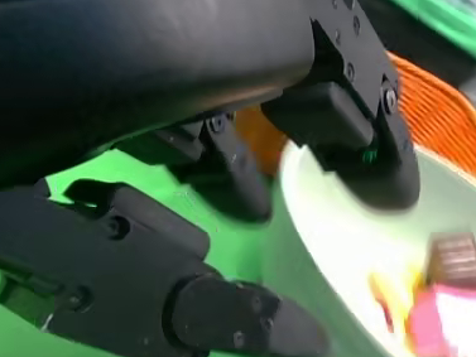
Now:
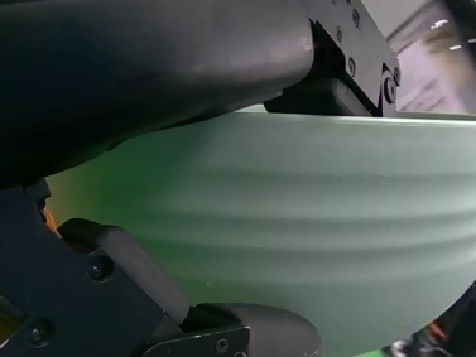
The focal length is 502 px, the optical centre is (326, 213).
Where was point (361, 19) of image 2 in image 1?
on the gripper
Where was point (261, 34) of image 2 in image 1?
moved
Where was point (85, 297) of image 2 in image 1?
on the gripper
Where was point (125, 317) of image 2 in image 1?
on the gripper
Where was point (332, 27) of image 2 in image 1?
on the gripper
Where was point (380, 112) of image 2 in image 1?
on the gripper
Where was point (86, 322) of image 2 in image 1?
on the gripper
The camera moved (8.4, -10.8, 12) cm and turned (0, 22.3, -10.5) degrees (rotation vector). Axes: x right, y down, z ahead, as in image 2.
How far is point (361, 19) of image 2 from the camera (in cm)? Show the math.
In image 1: it moves with the camera, so can't triangulate
Depth by eye ≈ 10.5 cm
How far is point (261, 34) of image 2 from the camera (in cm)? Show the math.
In image 1: it moved, so can't triangulate
Depth by eye ≈ 6.6 cm
